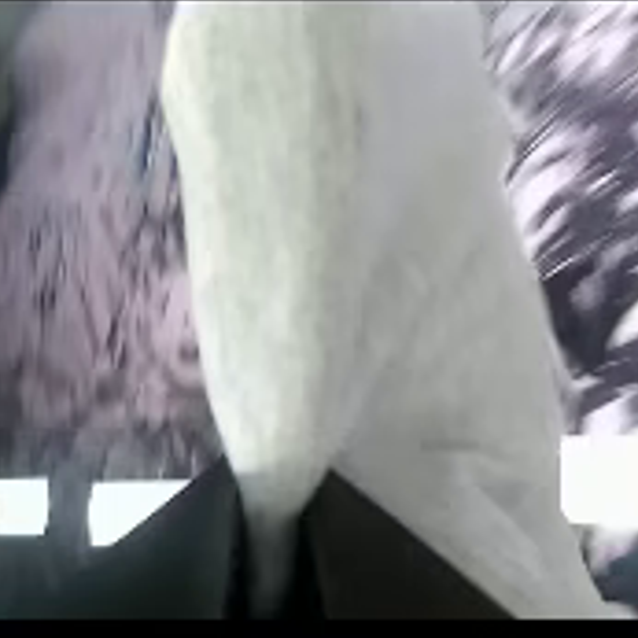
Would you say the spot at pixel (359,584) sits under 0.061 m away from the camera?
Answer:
Nope
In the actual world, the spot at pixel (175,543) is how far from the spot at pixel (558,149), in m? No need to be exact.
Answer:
Around 0.32 m, point to point.
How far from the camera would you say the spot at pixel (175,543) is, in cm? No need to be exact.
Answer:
12 cm, roughly.
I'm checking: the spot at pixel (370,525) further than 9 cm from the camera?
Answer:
Yep
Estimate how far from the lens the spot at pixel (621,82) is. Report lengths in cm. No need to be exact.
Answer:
About 36 cm from the camera.
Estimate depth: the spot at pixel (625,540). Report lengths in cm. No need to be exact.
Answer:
38 cm or so.
